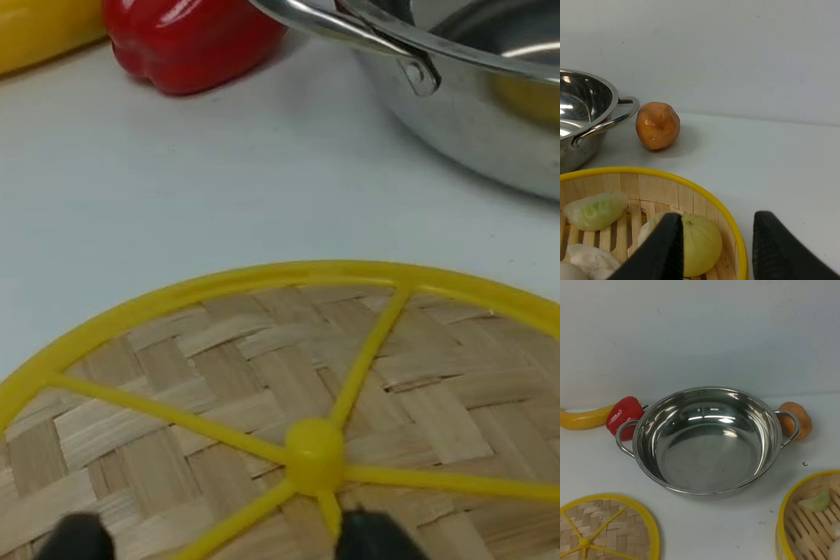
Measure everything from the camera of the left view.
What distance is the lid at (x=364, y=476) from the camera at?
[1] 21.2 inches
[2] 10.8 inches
2
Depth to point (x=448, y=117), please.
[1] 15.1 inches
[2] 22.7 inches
1
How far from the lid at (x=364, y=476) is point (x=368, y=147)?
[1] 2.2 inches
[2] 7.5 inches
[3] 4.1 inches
2
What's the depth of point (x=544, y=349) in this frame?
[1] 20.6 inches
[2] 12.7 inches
2
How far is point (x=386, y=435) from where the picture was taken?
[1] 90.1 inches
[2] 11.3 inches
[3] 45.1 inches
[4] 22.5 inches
2
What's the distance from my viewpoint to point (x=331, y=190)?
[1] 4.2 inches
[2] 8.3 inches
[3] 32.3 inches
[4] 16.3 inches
4
